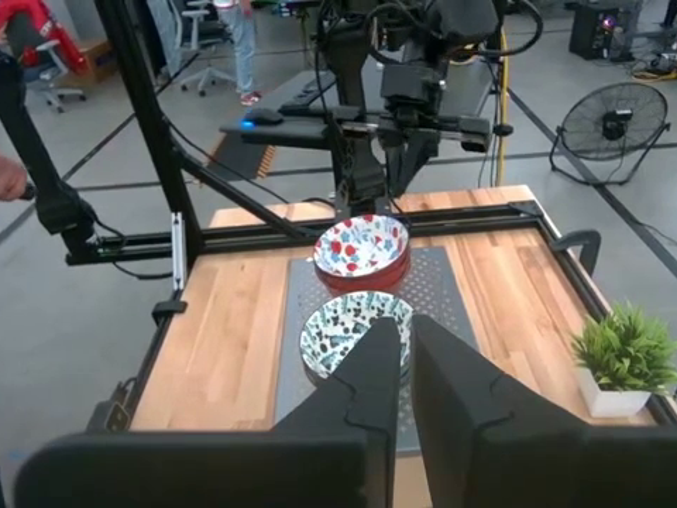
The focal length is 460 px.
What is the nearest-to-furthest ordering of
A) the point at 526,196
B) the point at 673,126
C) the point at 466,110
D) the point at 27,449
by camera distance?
the point at 526,196, the point at 466,110, the point at 27,449, the point at 673,126

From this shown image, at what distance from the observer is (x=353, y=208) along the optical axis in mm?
643

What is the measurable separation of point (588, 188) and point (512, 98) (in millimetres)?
1556

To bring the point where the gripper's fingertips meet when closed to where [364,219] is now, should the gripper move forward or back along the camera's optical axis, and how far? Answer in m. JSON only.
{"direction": "forward", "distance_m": 0.492}

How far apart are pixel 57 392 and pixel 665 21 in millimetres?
5700

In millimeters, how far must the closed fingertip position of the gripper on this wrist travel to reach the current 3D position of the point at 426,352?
22

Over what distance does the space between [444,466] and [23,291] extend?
280.1 cm

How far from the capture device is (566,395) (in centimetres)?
62.1

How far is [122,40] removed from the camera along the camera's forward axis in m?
0.727

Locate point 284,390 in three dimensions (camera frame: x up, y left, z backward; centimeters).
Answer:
(-14.8, 5.8, -49.9)

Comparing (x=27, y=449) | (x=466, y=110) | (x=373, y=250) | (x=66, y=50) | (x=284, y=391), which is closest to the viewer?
(x=284, y=391)

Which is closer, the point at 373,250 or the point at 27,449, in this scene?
the point at 373,250

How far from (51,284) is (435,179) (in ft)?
7.179

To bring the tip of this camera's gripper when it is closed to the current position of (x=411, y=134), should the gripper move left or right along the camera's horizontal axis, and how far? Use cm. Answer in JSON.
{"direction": "right", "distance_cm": 7.0}

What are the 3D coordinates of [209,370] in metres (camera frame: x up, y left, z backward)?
(-0.183, 0.202, -0.730)

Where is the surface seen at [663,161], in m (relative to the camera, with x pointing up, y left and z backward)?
(0.594, -2.091, -2.814)

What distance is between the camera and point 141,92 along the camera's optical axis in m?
0.775

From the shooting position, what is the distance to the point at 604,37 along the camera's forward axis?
4.425m

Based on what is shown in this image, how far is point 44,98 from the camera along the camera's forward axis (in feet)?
15.488

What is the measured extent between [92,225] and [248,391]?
1.838ft

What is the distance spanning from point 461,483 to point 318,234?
35.48 inches

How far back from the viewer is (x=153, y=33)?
15.069ft

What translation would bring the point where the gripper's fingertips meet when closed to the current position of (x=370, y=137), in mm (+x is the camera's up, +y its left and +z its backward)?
(168, -25, -476)

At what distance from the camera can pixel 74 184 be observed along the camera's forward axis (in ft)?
10.766

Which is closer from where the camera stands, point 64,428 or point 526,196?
point 526,196

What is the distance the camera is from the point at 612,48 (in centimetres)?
441.9

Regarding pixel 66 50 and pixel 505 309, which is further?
pixel 66 50
